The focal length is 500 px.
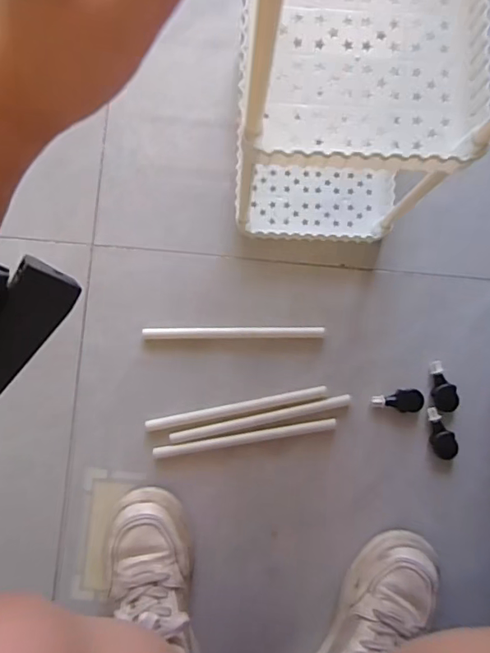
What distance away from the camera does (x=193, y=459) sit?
0.629 m

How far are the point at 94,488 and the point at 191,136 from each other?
467mm

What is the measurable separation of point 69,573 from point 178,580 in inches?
6.16

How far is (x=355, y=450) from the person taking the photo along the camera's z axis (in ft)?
2.063

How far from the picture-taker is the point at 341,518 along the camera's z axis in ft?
2.045

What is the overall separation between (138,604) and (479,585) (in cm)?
40.1

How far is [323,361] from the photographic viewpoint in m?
0.632

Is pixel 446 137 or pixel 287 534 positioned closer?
pixel 446 137

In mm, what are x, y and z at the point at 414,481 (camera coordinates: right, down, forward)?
(211, 192, 624)

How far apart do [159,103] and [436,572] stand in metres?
0.668

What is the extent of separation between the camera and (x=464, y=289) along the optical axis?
64.6cm

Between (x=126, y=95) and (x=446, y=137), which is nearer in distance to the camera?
(x=446, y=137)

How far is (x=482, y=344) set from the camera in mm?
639

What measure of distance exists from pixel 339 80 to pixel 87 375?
44.0cm

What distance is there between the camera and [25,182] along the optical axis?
644 mm

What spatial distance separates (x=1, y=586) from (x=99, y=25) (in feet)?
2.423

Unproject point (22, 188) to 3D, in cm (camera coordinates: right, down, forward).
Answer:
(-28.5, -17.6, 64.4)

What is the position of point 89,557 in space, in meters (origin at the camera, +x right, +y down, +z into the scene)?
(-0.191, 0.283, 0.618)

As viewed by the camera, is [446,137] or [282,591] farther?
[282,591]

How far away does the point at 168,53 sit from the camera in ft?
2.110

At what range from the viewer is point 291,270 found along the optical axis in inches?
25.54
